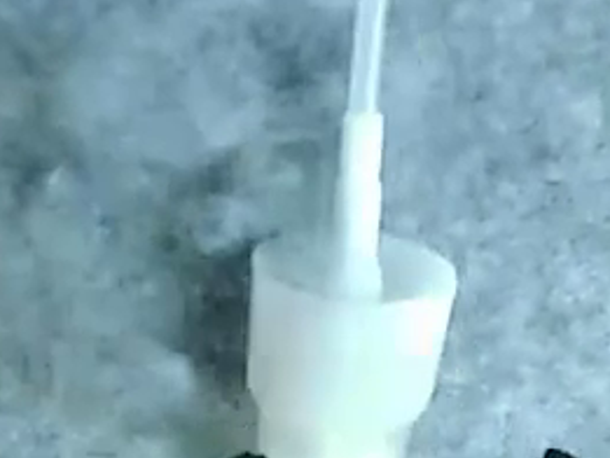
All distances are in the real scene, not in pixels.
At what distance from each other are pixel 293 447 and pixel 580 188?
50mm

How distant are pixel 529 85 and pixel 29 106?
5.8 centimetres

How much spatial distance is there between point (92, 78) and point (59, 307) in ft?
0.087

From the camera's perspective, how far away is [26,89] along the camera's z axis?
0.111 meters

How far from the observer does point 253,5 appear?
0.376 ft

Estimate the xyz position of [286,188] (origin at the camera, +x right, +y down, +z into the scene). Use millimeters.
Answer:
(-2, -5, 123)

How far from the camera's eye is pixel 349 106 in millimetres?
122

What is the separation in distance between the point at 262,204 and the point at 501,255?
0.109 ft

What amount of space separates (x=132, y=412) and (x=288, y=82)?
0.044 metres

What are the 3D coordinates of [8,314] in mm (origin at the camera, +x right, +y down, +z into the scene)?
(-33, 10, 119)

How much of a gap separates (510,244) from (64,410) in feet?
0.195

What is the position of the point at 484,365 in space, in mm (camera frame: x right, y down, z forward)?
(24, 19, 141)

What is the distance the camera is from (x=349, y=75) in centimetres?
12.1

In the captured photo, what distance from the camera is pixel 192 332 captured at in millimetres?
126

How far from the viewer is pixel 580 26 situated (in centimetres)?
12.7

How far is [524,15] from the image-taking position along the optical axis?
0.408ft

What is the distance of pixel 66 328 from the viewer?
0.121 metres

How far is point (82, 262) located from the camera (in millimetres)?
119
